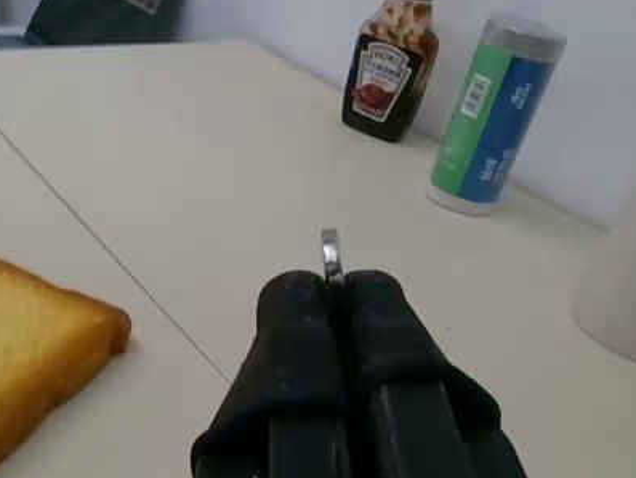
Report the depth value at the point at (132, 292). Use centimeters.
33.9 cm
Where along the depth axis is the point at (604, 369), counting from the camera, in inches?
15.3 in
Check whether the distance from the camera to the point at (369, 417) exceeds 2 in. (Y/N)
Y
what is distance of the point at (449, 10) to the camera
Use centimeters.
62.3 cm
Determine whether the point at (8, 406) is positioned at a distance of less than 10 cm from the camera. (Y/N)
N
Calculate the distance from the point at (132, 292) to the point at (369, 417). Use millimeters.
293 mm
